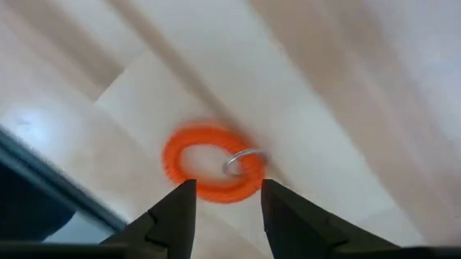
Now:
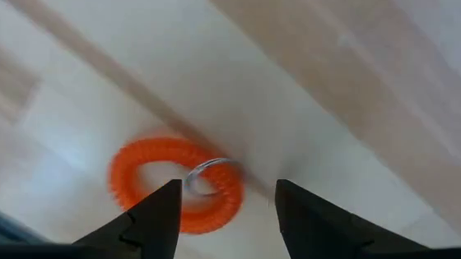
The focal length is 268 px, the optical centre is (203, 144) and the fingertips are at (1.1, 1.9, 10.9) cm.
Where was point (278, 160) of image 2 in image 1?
[293, 151]
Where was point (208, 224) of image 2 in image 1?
[234, 196]
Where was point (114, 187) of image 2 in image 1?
[165, 165]
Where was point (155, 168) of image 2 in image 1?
[199, 149]
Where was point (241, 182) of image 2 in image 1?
[262, 165]
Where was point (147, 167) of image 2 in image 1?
[193, 149]
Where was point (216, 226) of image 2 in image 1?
[241, 199]
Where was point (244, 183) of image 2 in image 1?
[264, 166]
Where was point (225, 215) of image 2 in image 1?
[248, 191]
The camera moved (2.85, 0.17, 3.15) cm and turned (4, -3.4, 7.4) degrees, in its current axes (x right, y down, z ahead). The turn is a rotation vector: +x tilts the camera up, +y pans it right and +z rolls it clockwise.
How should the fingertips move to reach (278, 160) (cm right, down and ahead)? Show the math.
Match in image 1: (293, 151)
Lens distortion: small
Without the rotation = (293, 151) rotated by (-4, 3.4, -7.4) degrees = (313, 157)
Disparity in x = 313 - 278 = 35 px
Pixels from centre = 313 - 203 = 110 px
Depth = (focal length * move right - pixels from centre * move ahead) / disparity = (268 * 2.85 - 110 * 3.15) / 35 = (763.8 - 346.5) / 35 = 417.3 / 35 = 11.9 cm
Right of the camera = (x - centre x) * depth / focal length = (278 - 203) * 11.9 / 268 = 3.3 cm
Down from the camera = (y - centre y) * depth / focal length = (160 - 144) * 11.9 / 268 = 0.7 cm
Offset = (right, down, depth) - fingertips = (3.3, 0.7, 11.9) - (1.1, 1.9, 10.9) = (2.2, -1.2, 1.0) cm
Between the fingers? maybe
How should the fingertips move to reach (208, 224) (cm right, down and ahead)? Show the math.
Match in image 1: (234, 196)
Lens distortion: small
Without the rotation = (234, 196) rotated by (-4, 3.4, -7.4) degrees = (259, 211)
Disparity in x = 259 - 208 = 51 px
Pixels from centre = 259 - 203 = 56 px
Depth = (focal length * move right - pixels from centre * move ahead) / disparity = (268 * 2.85 - 56 * 3.15) / 51 = (763.8 - 176.4) / 51 = 587.4 / 51 = 11.5 cm
Right of the camera = (x - centre x) * depth / focal length = (208 - 203) * 11.5 / 268 = 0.2 cm
Down from the camera = (y - centre y) * depth / focal length = (224 - 144) * 11.5 / 268 = 3.4 cm
Offset = (right, down, depth) - fingertips = (0.2, 3.4, 11.5) - (1.1, 1.9, 10.9) = (-0.9, 1.5, 0.6) cm
Between the fingers? maybe
